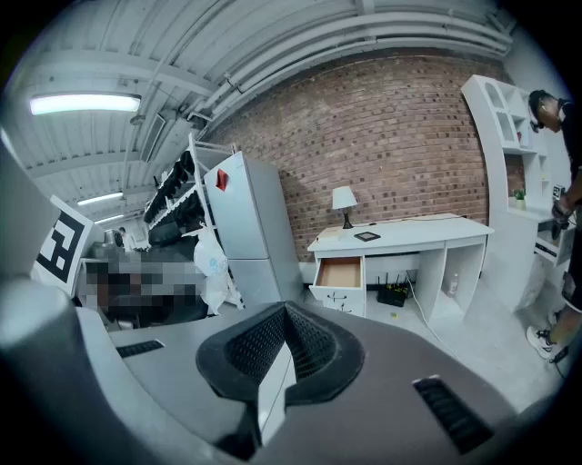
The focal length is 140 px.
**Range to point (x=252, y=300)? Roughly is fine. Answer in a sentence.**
Along the camera's viewing axis, point (x=252, y=300) is 1.3 m out.

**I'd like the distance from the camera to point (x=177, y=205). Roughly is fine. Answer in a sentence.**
Point (x=177, y=205) appears at a camera distance of 1.4 m.

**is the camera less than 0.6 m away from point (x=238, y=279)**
no

